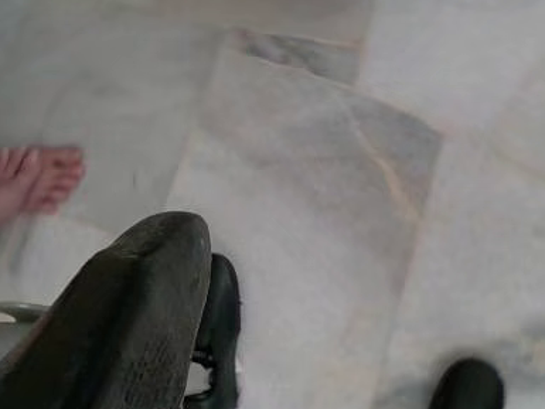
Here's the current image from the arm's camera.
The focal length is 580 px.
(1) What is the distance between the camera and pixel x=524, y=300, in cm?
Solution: 64 centimetres.
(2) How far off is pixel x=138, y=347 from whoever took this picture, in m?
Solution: 0.07 metres.
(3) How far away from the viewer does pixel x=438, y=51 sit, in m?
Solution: 0.71 metres.
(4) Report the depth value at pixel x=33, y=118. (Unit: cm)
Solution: 87 centimetres.
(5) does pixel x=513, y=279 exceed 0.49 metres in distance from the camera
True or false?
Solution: True.
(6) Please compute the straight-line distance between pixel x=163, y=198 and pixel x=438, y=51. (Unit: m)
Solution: 0.40 metres.
